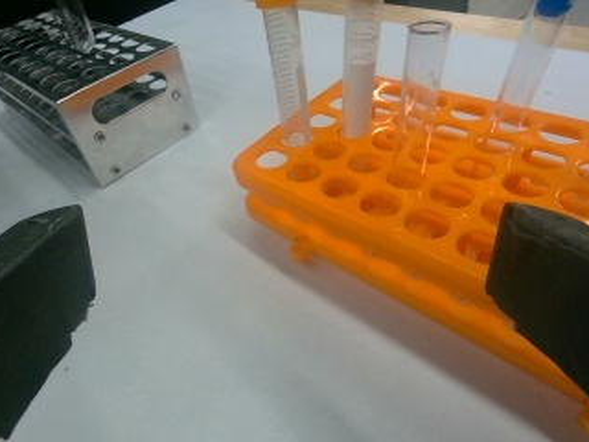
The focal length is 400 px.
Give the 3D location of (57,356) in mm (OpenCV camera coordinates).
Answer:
(-44, 25, 71)

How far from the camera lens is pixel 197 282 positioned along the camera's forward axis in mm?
226

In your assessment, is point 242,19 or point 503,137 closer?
point 503,137

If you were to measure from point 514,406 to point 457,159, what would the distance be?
0.360 feet

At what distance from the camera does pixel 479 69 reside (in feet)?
1.175

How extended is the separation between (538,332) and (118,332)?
19.4 centimetres

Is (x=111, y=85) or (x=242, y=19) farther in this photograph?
(x=242, y=19)

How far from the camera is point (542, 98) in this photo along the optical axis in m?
0.314

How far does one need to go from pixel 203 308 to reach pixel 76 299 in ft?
0.461

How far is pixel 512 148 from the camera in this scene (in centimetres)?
20.3

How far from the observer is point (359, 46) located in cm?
19.0

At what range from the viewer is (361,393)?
0.572ft

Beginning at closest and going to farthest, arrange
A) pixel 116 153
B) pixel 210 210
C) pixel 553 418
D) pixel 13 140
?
pixel 553 418 → pixel 210 210 → pixel 116 153 → pixel 13 140

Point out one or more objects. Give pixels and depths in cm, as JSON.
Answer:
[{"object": "orange rack", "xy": [442, 185], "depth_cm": 19.2}]

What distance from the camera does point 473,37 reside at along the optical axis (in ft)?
1.314

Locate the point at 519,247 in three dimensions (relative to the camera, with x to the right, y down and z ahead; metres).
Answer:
(0.043, 0.005, 0.080)

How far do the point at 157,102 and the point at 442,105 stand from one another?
0.675 feet

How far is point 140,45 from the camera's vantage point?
303mm
